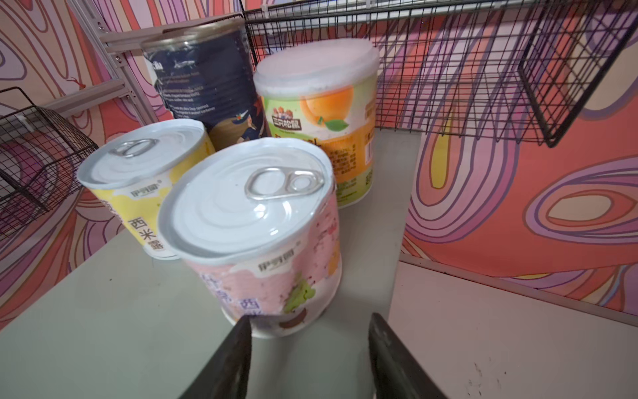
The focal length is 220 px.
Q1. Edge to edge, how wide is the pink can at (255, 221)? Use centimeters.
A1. About 6.1 centimeters.

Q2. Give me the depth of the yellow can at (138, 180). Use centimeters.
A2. About 11.9 centimeters.

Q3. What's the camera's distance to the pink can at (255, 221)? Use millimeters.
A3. About 83 millimeters.

